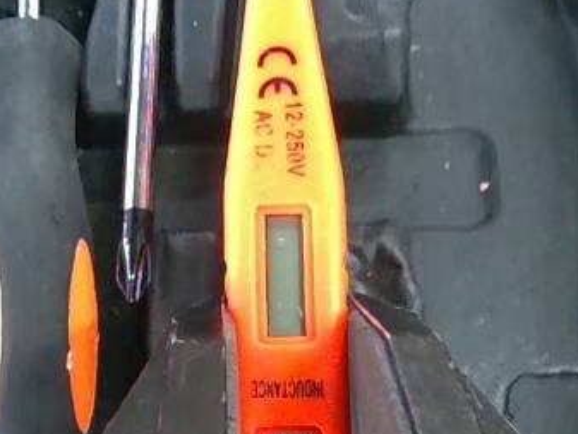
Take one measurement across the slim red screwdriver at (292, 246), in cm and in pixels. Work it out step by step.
True span ≈ 1.6 cm
Endpoints: (223, 249), (346, 244)
Span in pixels = √((346 - 223)² + (249 - 244)²) = 123 px
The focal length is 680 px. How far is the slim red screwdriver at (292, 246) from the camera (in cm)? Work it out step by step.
Distance = focal length × true span / span in pixels = 680 × 1.6 / 123 = 8.8 cm
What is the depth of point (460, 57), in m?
0.122
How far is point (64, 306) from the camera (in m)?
0.102
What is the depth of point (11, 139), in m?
0.105
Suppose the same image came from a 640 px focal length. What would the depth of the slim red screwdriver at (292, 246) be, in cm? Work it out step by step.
Distance = focal length × true span / span in pixels = 640 × 1.6 / 123 = 8.3 cm
